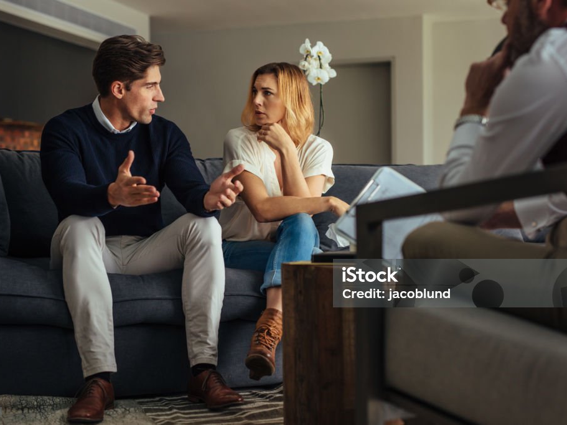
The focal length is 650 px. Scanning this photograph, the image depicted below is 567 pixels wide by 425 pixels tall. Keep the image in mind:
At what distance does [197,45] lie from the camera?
25.7ft

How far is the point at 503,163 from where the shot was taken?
809mm

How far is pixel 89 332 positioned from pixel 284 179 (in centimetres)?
94

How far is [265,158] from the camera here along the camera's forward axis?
8.14 ft

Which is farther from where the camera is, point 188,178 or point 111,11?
point 111,11

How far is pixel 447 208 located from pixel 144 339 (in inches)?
55.9

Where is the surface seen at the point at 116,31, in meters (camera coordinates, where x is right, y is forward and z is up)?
(-1.77, 6.84, 1.92)

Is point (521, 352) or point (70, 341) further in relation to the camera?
point (70, 341)

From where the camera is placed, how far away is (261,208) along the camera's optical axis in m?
2.27

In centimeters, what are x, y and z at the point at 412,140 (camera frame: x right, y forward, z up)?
(144, 728, 80)

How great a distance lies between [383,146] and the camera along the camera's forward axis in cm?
758

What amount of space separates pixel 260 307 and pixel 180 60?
20.5ft

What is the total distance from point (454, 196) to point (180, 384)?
4.89ft

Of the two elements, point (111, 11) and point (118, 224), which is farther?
point (111, 11)

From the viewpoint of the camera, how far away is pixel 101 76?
7.35 feet

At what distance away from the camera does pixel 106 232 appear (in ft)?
7.12

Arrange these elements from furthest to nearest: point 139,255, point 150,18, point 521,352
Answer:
point 150,18 > point 139,255 > point 521,352

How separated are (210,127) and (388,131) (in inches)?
82.8

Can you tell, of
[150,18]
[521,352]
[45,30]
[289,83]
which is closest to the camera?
[521,352]

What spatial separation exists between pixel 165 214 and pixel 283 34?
5.37 m

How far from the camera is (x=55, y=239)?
1.91 meters

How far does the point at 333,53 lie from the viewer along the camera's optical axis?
747 centimetres

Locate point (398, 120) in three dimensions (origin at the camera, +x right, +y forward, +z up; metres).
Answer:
(1.29, 7.30, 1.03)
